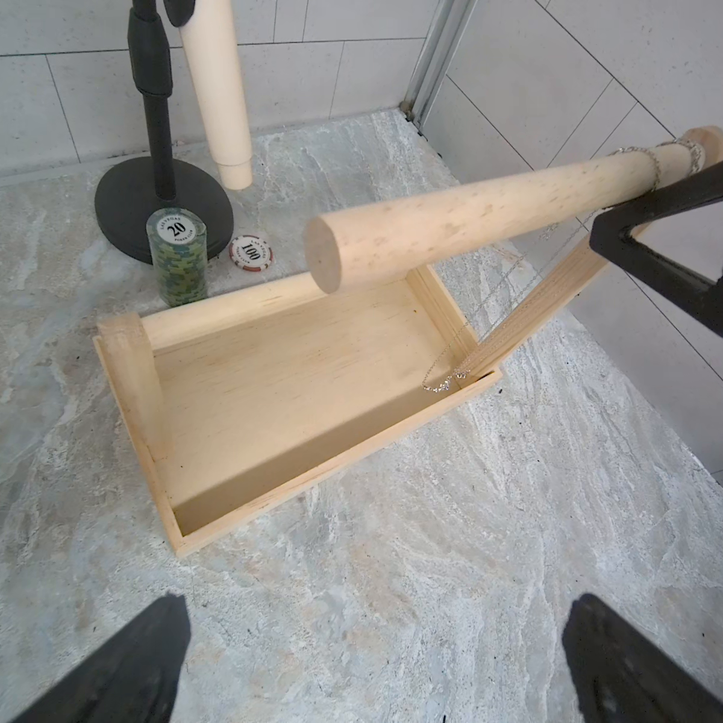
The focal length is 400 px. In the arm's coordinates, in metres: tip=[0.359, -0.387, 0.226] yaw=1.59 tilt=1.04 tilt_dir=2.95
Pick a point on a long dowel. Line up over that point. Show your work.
Long dowel: pixel (473, 212)
Spot straight below the gripper: (268, 625)
Offset right in the image ≈ 0.022 m
Offset up in the image ≈ 0.104 m
Image right, in the arm's axes = (cos(yaw), sin(yaw)) = (cos(1.59), sin(1.59)) = (-0.019, 1.000)
Image up, in the arm's axes = (-sin(yaw), cos(yaw)) = (-1.000, -0.019)
Move = offset right × image right + offset up × image up = 0.022 × (-0.019, 1.000) + 0.104 × (-1.000, -0.019) = (-0.104, 0.020) m
Goal = tip + move = (0.359, -0.387) + (-0.104, 0.020) = (0.255, -0.367) m
Distance to move = √((-0.104)² + 0.020²) = 0.106 m
Lined up before moving (within 0.02 m)? 0.106 ≥ 0.02, so no
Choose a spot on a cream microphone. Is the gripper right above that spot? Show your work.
Cream microphone: pixel (217, 94)
Spot straight below the gripper: (268, 625)
Offset right in the image ≈ -0.085 m
Offset up in the image ≈ 0.270 m
Image right, in the arm's axes = (cos(yaw), sin(yaw)) = (cos(1.59), sin(1.59)) = (-0.019, 1.000)
Image up, in the arm's axes = (-sin(yaw), cos(yaw)) = (-1.000, -0.019)
Move = offset right × image right + offset up × image up = -0.085 × (-0.019, 1.000) + 0.270 × (-1.000, -0.019) = (-0.268, -0.090) m
Goal = tip + move = (0.359, -0.387) + (-0.268, -0.090) = (0.091, -0.477) m
Distance to move = √((-0.268)² + (-0.090)²) = 0.283 m
Lined up (within 0.02 m)? 0.283 ≥ 0.02, so no
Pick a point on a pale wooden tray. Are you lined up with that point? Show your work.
Pale wooden tray: pixel (283, 408)
Spot straight below the gripper: (268, 625)
Offset right in the image ≈ -0.008 m, after correcting for the viewing angle (in raw pixels, the point is right of the landing spot)
Offset up in the image ≈ 0.143 m
Image right, in the arm's axes = (cos(yaw), sin(yaw)) = (cos(1.59), sin(1.59)) = (-0.019, 1.000)
Image up, in the arm's axes = (-sin(yaw), cos(yaw)) = (-1.000, -0.019)
Move = offset right × image right + offset up × image up = -0.008 × (-0.019, 1.000) + 0.143 × (-1.000, -0.019) = (-0.143, -0.011) m
Goal = tip + move = (0.359, -0.387) + (-0.143, -0.011) = (0.216, -0.398) m
Distance to move = √((-0.143)² + (-0.011)²) = 0.143 m
Lined up (within 0.02 m)? 0.143 ≥ 0.02, so no
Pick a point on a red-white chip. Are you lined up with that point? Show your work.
Red-white chip: pixel (250, 251)
Spot straight below the gripper: (268, 625)
Offset right in the image ≈ -0.057 m
Offset up in the image ≈ 0.283 m
Image right, in the arm's axes = (cos(yaw), sin(yaw)) = (cos(1.59), sin(1.59)) = (-0.019, 1.000)
Image up, in the arm's axes = (-sin(yaw), cos(yaw)) = (-1.000, -0.019)
Move = offset right × image right + offset up × image up = -0.057 × (-0.019, 1.000) + 0.283 × (-1.000, -0.019) = (-0.282, -0.062) m
Goal = tip + move = (0.359, -0.387) + (-0.282, -0.062) = (0.077, -0.449) m
Distance to move = √((-0.282)² + (-0.062)²) = 0.289 m
Lined up (within 0.02 m)? 0.289 ≥ 0.02, so no
